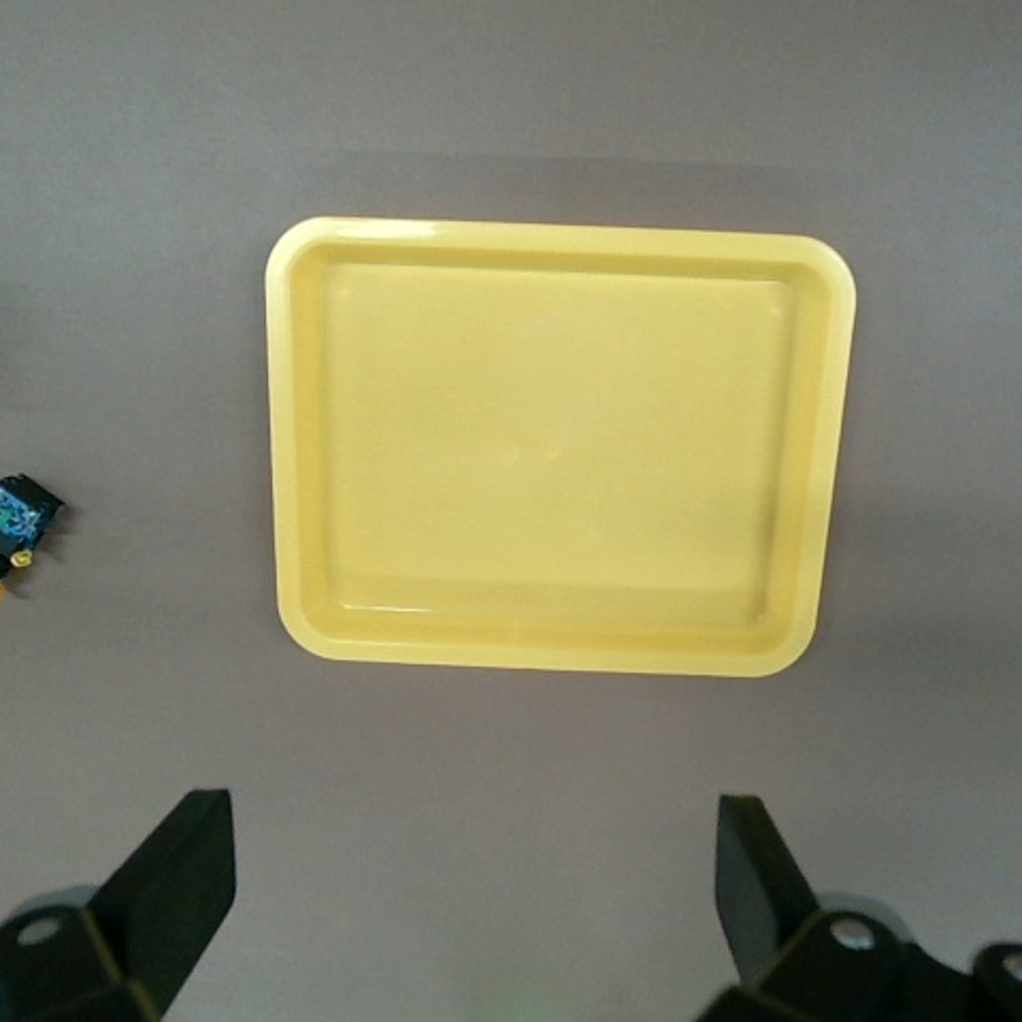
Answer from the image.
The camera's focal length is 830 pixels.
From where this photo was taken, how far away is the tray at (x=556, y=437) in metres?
0.510

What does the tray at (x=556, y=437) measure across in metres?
0.335

